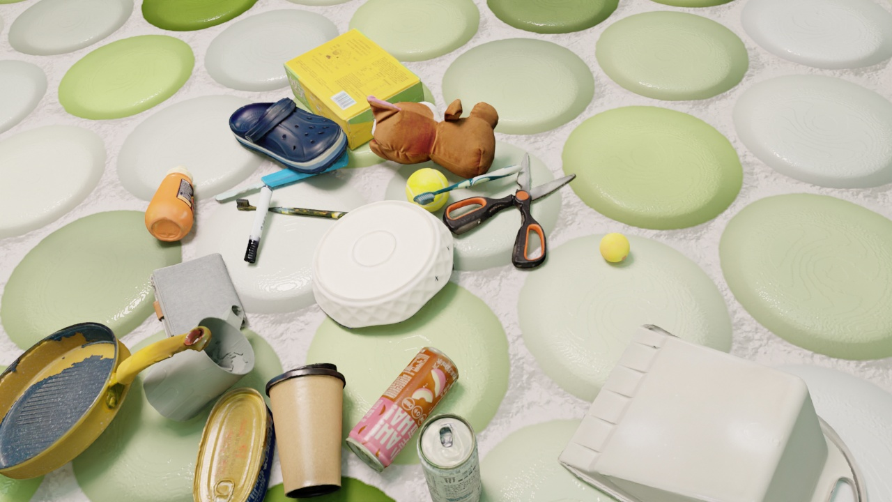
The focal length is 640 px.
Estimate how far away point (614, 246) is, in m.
0.85
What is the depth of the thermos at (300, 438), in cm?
72.8
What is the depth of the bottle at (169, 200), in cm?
98.8
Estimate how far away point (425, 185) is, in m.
0.92
